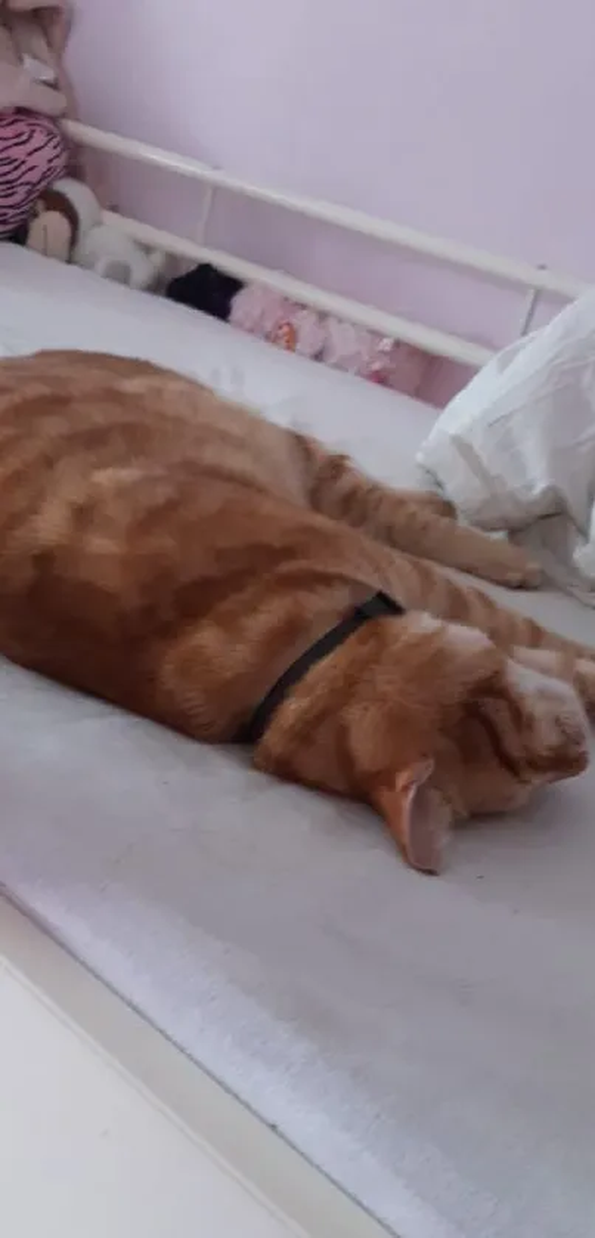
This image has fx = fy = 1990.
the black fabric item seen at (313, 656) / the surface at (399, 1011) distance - 22.4 cm
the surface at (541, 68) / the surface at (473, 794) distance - 67.5 cm
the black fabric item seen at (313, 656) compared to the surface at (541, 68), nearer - the black fabric item seen at (313, 656)
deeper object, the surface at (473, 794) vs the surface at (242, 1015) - the surface at (473, 794)
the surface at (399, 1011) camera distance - 86.8 cm
